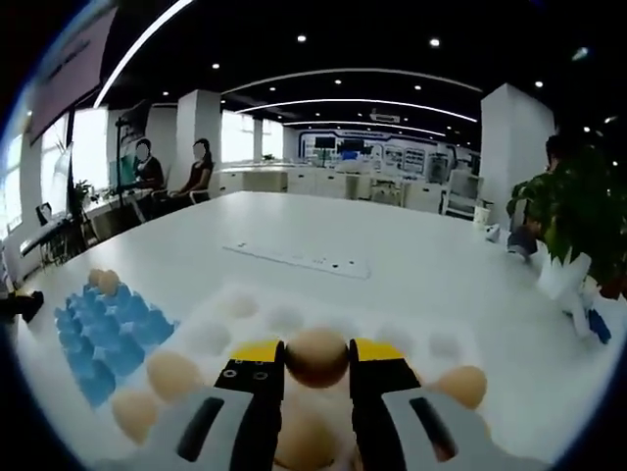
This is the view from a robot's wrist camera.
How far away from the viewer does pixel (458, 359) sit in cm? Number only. 13.4
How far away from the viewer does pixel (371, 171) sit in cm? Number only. 273.5
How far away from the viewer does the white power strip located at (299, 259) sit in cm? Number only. 38.0
